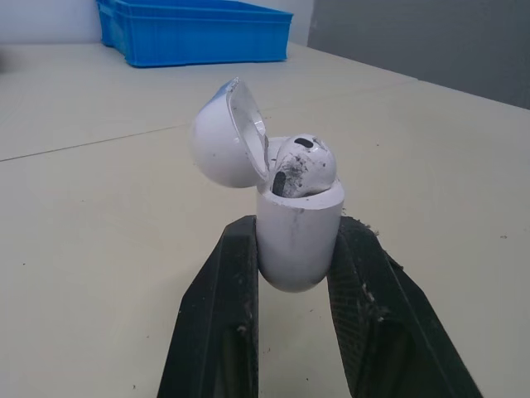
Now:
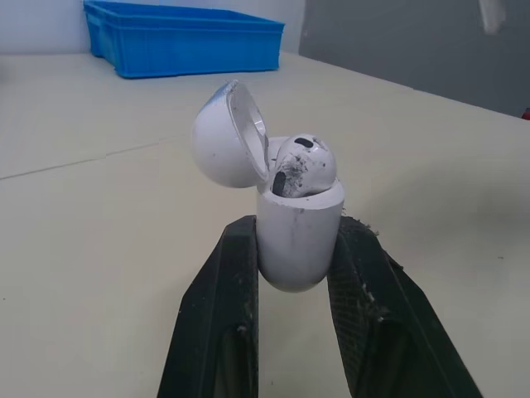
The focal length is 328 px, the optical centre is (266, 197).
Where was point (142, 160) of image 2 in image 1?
[151, 145]
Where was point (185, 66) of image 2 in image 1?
[193, 56]
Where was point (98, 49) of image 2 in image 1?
[109, 38]
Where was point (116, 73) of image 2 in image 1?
[126, 62]
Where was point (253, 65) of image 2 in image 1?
[261, 55]
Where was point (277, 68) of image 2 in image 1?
[284, 59]
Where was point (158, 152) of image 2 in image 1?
[166, 138]
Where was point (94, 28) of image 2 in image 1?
[106, 18]
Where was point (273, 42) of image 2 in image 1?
[281, 33]
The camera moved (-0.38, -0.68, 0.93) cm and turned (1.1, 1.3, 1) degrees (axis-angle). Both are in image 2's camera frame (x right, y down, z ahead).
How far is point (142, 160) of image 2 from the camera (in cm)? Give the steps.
Same point in image 1: (151, 145)
Lens distortion: small
Without the rotation = (151, 145) rotated by (-1.1, -1.3, -1) degrees = (142, 153)
Shift in y = 153 − 160 = -7 px, too small to triangulate
Depth by eye ≈ 27.4 cm
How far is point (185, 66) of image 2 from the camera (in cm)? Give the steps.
Same point in image 1: (193, 56)
Lens distortion: small
Without the rotation = (193, 56) rotated by (-1.1, -1.3, -1) degrees = (183, 64)
Shift in x = 183 − 185 = -2 px, too small to triangulate
Depth by eye ≈ 50.8 cm
